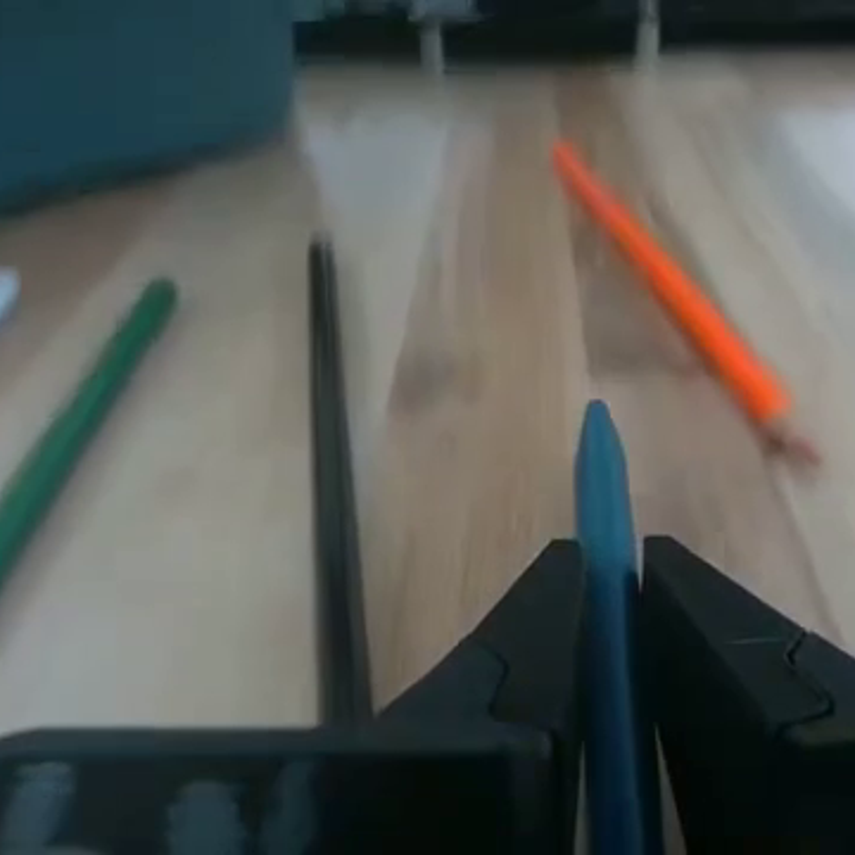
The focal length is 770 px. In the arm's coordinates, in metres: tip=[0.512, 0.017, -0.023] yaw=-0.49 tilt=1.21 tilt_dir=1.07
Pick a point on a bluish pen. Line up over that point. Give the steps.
Bluish pen: pixel (602, 514)
Where the gripper would land: (612, 560)
Offset right in the image ≈ -0.001 m
Offset up in the image ≈ 0.003 m
Image right, in the arm's axes = (cos(yaw), sin(yaw)) = (cos(-0.49), sin(-0.49)) = (0.882, -0.471)
Image up, in the arm's axes = (-sin(yaw), cos(yaw)) = (0.471, 0.882)
Move = offset right × image right + offset up × image up = -0.001 × (0.882, -0.471) + 0.003 × (0.471, 0.882) = (0.001, 0.003) m
Target = tip + move = (0.512, 0.017) + (0.001, 0.003) = (0.513, 0.020) m
Length of the move = √(0.001² + 0.003²) = 0.003 m
Lined up before moving (within 0.02 m)? 0.003 < 0.02, so yes
